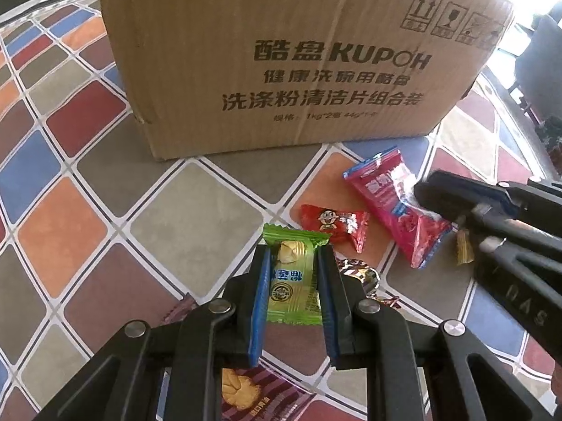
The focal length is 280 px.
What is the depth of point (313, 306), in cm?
11.0
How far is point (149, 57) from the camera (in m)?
0.105
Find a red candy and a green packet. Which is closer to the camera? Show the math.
Red candy: pixel (343, 225), depth ≈ 16.3 cm
Green packet: pixel (292, 291), depth ≈ 11.0 cm
Comparison: 11.0 < 16.3
Answer: green packet
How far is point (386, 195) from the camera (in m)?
0.178
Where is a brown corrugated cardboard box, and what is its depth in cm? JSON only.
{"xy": [259, 24], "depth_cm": 10.6}
